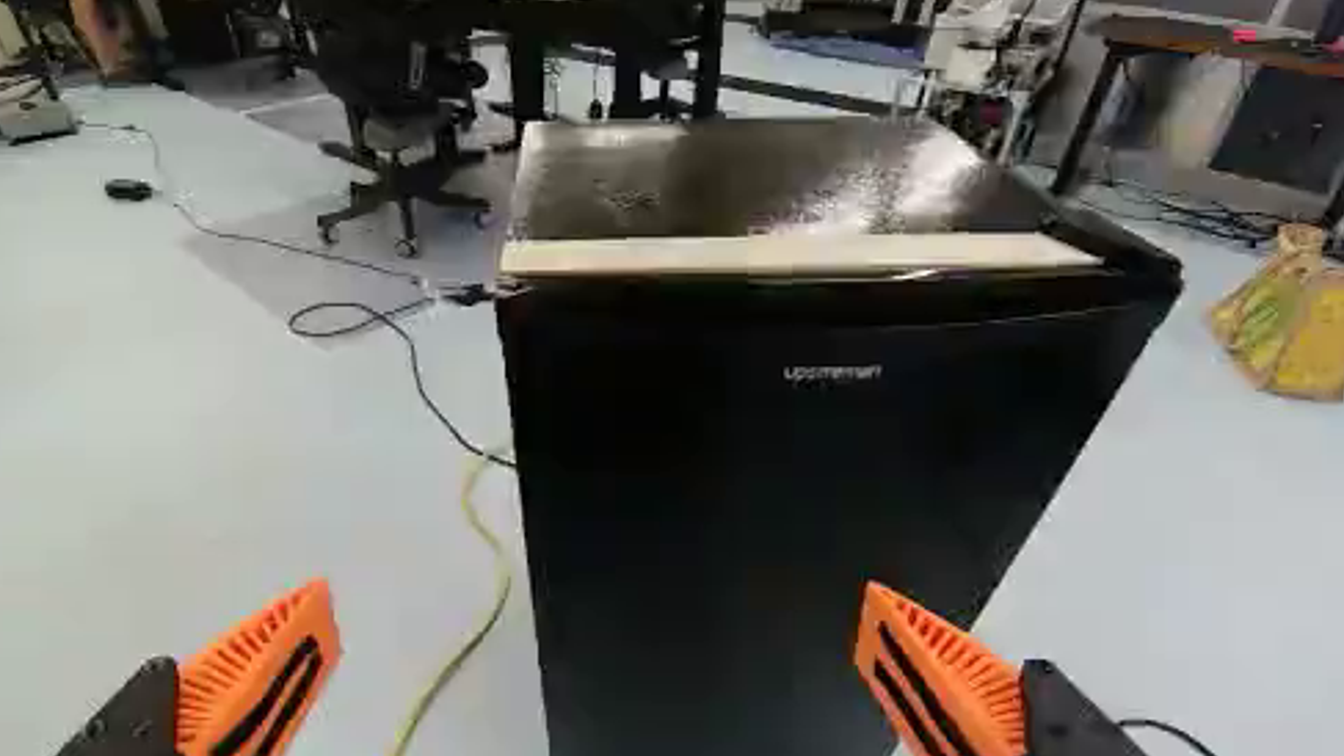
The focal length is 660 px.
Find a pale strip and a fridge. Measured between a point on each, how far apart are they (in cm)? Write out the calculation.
Pale strip: at (793, 255), depth ≈ 46.9 cm
Fridge: at (793, 520), depth ≈ 56.8 cm
Difference in the image plane ≈ 20.0 cm
Depth difference = 56.8 − 46.9 = 9.9 cm
Total distance = √(difference in the image plane² + depth difference²) = √(20.0² + 9.9²) = 22.3 cm
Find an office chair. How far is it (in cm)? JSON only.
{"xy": [396, 34], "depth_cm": 183.5}
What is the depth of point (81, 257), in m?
2.41
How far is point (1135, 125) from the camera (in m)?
2.81
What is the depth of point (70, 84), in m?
4.65
